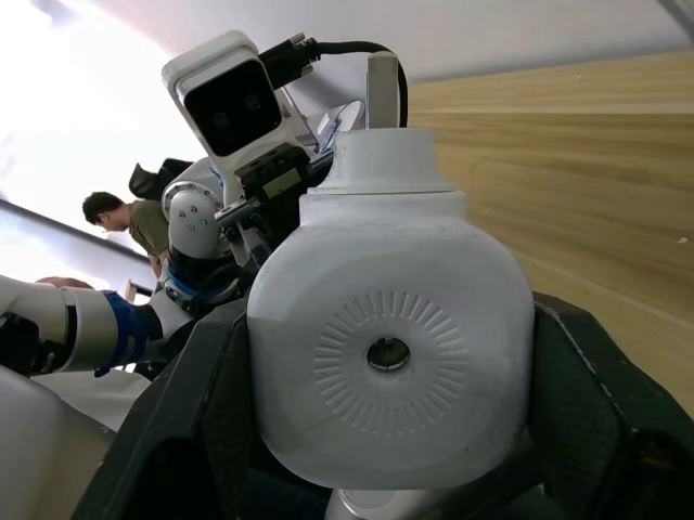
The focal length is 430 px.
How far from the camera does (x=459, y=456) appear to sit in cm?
8.3

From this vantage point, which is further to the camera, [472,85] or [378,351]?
[472,85]

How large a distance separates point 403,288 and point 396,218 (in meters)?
0.014

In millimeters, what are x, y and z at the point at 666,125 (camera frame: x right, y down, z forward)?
(258, -108, 337)

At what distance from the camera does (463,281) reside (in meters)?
0.078

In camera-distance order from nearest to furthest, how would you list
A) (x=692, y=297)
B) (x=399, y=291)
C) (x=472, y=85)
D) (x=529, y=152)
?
(x=399, y=291) < (x=692, y=297) < (x=529, y=152) < (x=472, y=85)

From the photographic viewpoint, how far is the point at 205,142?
20.9 cm

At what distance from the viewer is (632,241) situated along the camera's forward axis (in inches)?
12.68

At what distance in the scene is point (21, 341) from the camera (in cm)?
27.3

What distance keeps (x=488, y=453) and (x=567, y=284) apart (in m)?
0.314

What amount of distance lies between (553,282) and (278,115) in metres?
0.277

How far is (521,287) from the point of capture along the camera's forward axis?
0.079 metres

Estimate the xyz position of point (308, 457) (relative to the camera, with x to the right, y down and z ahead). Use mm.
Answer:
(-8, 40, 85)

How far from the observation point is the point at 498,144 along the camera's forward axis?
0.490 metres

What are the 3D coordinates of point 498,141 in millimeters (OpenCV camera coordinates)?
(177, -136, 492)

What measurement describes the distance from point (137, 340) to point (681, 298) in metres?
0.402

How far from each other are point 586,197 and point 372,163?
1.164 feet

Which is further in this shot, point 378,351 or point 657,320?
point 657,320

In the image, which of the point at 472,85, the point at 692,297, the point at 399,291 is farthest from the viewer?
the point at 472,85

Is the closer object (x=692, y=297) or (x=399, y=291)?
(x=399, y=291)

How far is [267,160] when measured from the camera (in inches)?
8.20

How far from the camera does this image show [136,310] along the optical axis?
0.355 m

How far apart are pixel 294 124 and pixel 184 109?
0.195ft
